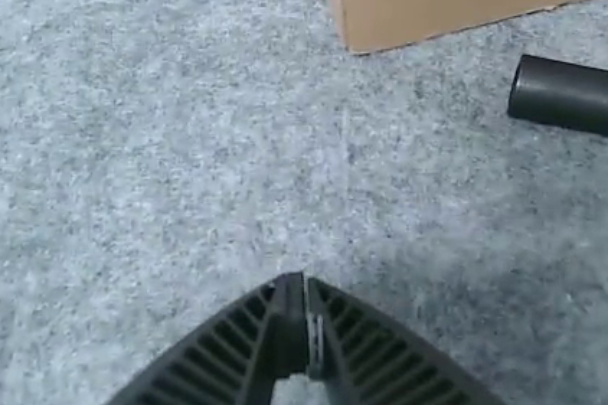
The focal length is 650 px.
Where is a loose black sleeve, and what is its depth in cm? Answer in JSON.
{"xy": [575, 95], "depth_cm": 17.9}
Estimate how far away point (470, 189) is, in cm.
18.5
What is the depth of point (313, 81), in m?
0.204
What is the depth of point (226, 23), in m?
0.215
